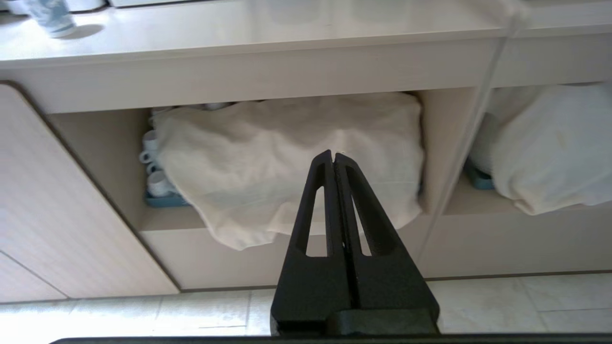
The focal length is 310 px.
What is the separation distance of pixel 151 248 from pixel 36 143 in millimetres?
419

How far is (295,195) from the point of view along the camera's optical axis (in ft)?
2.780

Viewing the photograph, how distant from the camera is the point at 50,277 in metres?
0.990

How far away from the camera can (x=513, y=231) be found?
0.888m

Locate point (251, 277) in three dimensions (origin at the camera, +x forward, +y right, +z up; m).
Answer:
(1.049, -0.186, -0.348)

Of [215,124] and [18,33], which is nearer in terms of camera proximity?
[18,33]

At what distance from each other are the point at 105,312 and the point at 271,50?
1125mm

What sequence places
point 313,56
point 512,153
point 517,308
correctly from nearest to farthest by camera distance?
point 313,56 → point 512,153 → point 517,308

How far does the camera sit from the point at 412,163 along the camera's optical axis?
0.814 m

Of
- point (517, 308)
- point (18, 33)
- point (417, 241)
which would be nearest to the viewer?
point (18, 33)

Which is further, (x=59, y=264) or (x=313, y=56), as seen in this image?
(x=59, y=264)

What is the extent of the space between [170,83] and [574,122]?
35.16 inches

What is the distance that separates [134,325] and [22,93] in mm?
849

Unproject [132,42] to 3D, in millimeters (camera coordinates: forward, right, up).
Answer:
(521, -293, 221)

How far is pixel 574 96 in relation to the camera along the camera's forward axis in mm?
696

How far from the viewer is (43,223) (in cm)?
79.0

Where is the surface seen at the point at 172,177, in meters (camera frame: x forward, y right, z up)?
(0.823, -0.356, -0.007)

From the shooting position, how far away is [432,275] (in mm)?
1064

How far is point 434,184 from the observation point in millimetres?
794

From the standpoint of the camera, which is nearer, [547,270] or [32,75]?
[32,75]

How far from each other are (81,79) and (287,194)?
51.0cm

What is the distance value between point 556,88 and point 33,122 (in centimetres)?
106.6

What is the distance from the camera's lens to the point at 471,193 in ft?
2.882
